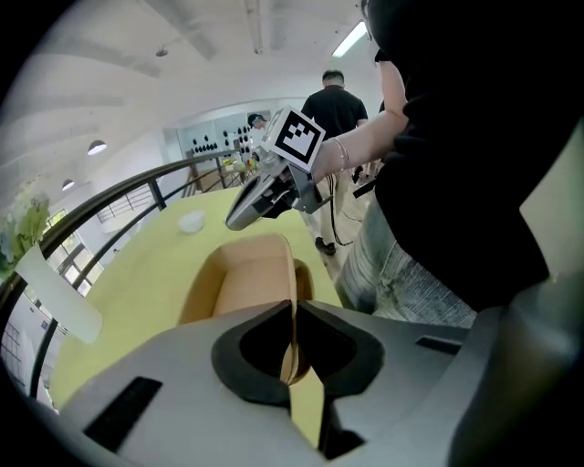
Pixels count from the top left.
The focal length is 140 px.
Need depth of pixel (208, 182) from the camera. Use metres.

roughly 3.21 m

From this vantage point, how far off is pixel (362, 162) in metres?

roughly 0.22 m

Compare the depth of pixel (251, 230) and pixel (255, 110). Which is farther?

pixel (255, 110)

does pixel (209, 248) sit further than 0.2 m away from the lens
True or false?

true

